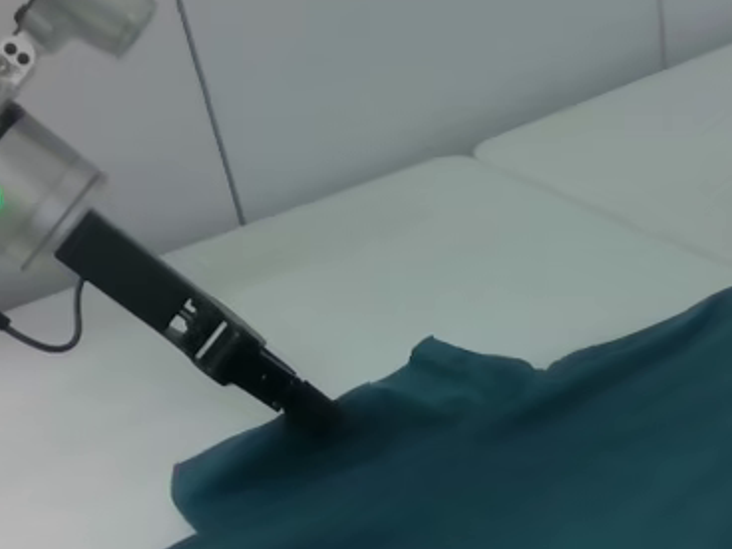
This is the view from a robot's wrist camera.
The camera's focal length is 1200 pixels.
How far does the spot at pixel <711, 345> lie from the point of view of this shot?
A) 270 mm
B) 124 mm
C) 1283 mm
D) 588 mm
D
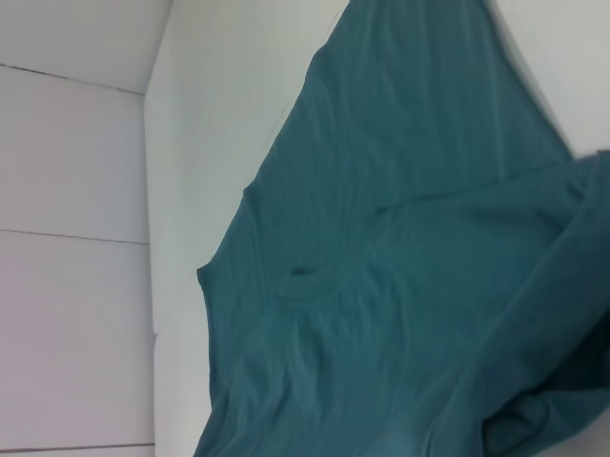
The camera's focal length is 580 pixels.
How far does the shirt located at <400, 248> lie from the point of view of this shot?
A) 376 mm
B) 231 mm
A
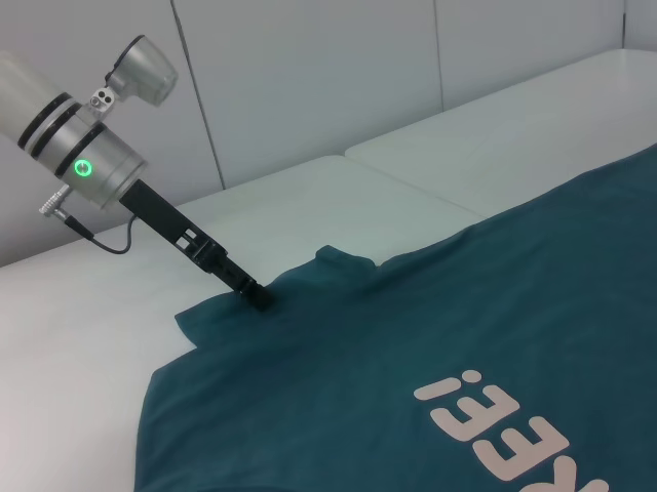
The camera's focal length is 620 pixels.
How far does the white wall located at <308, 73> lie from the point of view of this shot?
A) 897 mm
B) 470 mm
A
